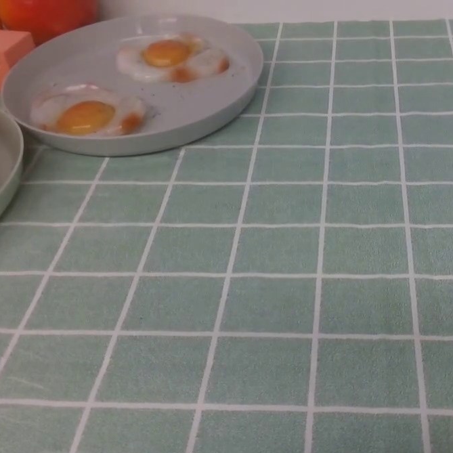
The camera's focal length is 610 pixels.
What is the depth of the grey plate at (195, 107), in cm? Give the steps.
Real size ≈ 18.7 cm
Edges: (2, 100), (261, 71)
Size in the image = √((261 − 2)² + (100 − 71)²) = 261 px
Depth = focal length × real size / size in the image = 610 × 18.7 / 261 = 43.7 cm
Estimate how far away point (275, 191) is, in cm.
38.1
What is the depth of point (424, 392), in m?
0.27
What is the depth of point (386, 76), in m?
0.48
